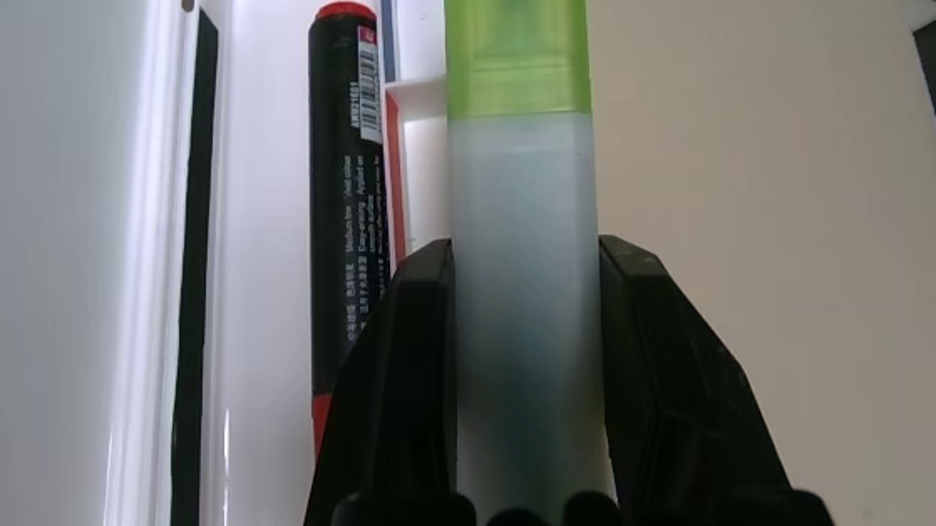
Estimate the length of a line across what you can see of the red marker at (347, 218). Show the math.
True span ≈ 1.7 cm
Endpoints: (310, 219), (385, 218)
Span in the image = sqrt((385 - 310)^2 + (219 - 218)^2) = 75 px
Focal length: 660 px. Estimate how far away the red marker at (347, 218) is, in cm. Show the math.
Distance from the camera = focal length * true span / span in the image = 660 * 1.7 / 75 = 15.0 cm
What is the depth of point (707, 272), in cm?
14.1
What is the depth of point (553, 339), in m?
0.104
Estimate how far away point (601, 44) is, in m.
0.163
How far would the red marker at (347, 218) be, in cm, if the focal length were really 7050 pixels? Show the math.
Distance from the camera = focal length * true span / span in the image = 7050 * 1.7 / 75 = 159.8 cm
